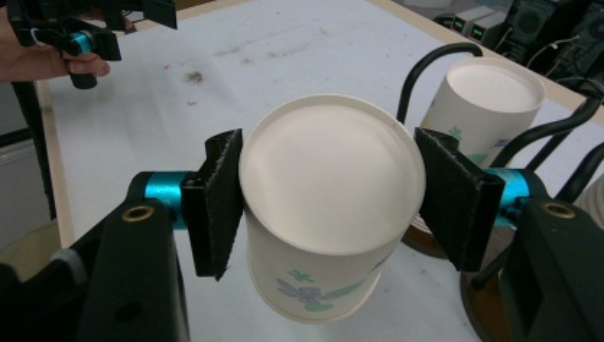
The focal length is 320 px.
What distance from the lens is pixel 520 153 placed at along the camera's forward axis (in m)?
0.311

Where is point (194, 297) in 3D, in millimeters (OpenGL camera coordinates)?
(-79, -94, -231)

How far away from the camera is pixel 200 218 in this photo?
0.075 metres

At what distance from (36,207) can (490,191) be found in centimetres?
133.4

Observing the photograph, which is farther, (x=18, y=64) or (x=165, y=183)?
(x=18, y=64)

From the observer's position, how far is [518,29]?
1.381 metres

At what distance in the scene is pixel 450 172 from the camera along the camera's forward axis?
0.084 metres

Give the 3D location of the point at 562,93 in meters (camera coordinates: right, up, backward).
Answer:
(0.331, 0.099, -0.395)

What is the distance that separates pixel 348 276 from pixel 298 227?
2.4cm

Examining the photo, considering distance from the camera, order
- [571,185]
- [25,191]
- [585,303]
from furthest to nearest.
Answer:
1. [25,191]
2. [571,185]
3. [585,303]

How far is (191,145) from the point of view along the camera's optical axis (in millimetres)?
333

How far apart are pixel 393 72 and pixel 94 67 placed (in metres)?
0.345

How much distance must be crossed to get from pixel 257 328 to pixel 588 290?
0.204 metres

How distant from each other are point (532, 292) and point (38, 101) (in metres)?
0.509

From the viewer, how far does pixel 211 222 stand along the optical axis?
76mm

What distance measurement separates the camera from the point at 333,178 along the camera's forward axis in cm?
8.9

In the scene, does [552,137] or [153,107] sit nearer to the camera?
[552,137]

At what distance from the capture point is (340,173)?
90 millimetres

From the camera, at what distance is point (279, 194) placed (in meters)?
0.088

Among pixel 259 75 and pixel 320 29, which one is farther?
pixel 320 29

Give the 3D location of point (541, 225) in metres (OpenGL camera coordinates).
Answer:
(0.049, -0.011, -0.064)

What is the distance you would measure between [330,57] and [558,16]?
138.4 centimetres

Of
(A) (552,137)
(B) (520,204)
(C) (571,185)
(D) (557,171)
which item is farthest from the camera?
(D) (557,171)
